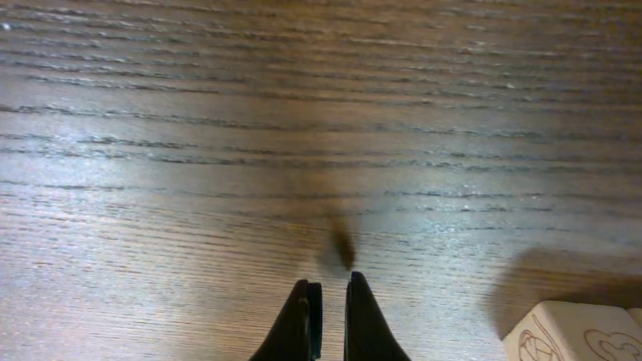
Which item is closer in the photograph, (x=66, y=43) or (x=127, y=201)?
(x=66, y=43)

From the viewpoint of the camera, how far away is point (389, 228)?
0.289ft

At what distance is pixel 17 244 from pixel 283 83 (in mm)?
95

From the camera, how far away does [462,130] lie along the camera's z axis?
0.071 m

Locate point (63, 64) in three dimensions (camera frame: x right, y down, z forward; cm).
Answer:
(-5.1, -2.3, 6.3)

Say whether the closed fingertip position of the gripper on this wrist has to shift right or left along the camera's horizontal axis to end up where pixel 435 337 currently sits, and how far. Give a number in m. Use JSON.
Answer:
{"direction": "right", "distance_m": 0.044}

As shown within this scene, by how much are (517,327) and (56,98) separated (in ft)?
0.494

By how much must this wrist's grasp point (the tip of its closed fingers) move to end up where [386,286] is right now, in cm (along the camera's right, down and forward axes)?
(2.2, 0.0, 0.8)

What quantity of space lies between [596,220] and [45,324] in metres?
0.185

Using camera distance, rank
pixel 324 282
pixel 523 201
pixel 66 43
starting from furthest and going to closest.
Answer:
1. pixel 324 282
2. pixel 523 201
3. pixel 66 43

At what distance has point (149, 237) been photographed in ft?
0.301

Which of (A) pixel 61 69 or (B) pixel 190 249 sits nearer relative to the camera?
(A) pixel 61 69

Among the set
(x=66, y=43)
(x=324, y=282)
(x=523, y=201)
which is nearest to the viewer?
(x=66, y=43)

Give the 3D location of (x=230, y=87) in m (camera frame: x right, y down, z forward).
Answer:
(-0.018, -0.019, 0.066)

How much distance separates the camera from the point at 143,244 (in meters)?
0.094

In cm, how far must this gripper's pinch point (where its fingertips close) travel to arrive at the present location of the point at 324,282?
0.8

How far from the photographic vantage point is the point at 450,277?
10.0cm

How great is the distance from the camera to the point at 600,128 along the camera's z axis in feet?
0.228

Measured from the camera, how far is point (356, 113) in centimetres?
6.8

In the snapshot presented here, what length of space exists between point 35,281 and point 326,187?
10.3 cm

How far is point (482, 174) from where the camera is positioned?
7.7 centimetres

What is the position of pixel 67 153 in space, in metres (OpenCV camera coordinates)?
(-0.060, -0.007, 0.076)

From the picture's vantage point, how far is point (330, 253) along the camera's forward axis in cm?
9.4

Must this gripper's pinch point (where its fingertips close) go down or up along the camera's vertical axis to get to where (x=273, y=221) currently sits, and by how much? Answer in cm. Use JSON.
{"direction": "up", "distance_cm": 2.3}

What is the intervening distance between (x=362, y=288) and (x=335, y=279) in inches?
0.70
